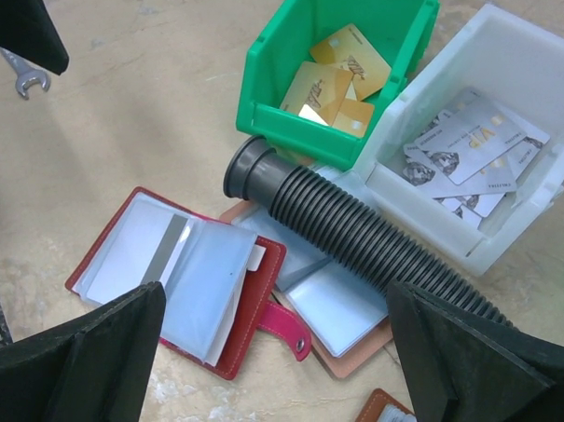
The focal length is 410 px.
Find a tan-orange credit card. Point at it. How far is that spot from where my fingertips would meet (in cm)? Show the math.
Where the fingertips would meet: pixel (274, 302), depth ≈ 14.6 cm
Tan-orange credit card: pixel (322, 81), depth ≈ 39.5 cm
Forward = object depth − fingertip depth = 39.5 − 14.6 = 24.9 cm
Right of the fingertips ≈ 4.2 cm
Down from the fingertips ≈ -15.5 cm
Total distance = √(forward² + right² + down²) = √(24.9² + 4.2² + (-15.5)²) = 29.6 cm
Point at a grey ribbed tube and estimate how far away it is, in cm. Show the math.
Location: (302, 198)
Edge pixels: (352, 271), (385, 220)
Size in the image = √((385 − 352)² + (271 − 220)²) = 61 px
Physical size ≈ 4.1 cm
Depth = focal length × physical size ÷ size in the image = 410 × 4.1 ÷ 61 = 27.6 cm
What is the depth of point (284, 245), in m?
0.303
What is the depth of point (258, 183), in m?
0.293
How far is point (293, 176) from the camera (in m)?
0.290
